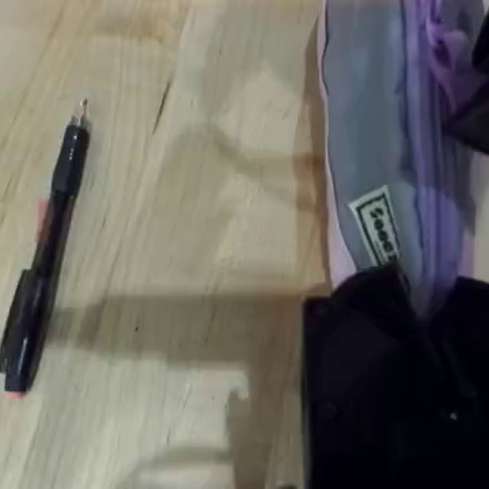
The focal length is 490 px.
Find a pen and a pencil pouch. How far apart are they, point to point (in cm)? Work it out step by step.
Pen: at (30, 311), depth: about 22.3 cm
Pencil pouch: at (398, 76), depth: about 17.8 cm
Difference across the image: about 18.1 cm
Depth difference = 22.3 - 17.8 = 4.5 cm
Distance = sqrt(difference across the image^2 + depth difference^2) = sqrt(18.1^2 + 4.5^2) = 18.7 cm
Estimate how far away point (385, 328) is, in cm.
14.9
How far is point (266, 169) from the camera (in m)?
0.263
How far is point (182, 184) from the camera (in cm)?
25.5
